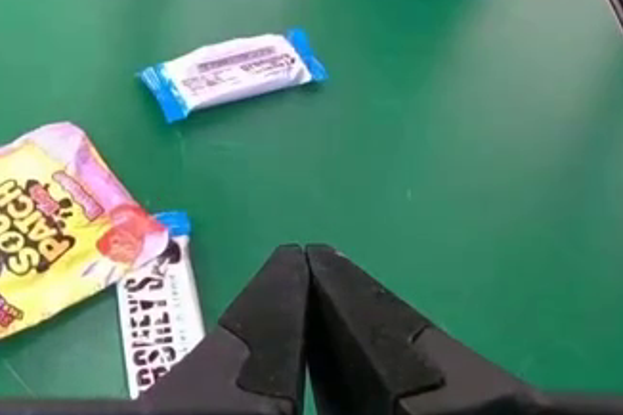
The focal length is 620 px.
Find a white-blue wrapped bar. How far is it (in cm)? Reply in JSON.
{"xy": [153, 320], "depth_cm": 21.6}
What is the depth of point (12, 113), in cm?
25.9
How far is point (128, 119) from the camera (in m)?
0.274
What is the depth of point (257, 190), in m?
0.271
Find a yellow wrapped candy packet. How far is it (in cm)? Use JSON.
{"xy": [10, 228], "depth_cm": 21.8}
